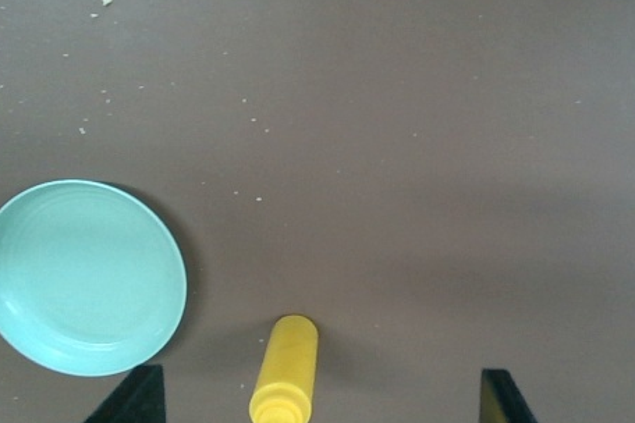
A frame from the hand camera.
in-plane offset from the gripper axis to the yellow squeeze bottle located at <280, 408>:
Left by 49 millimeters, then down by 136 millimeters.
the yellow squeeze bottle located at <280, 408> approach depth from the fingertips:
227 millimeters.
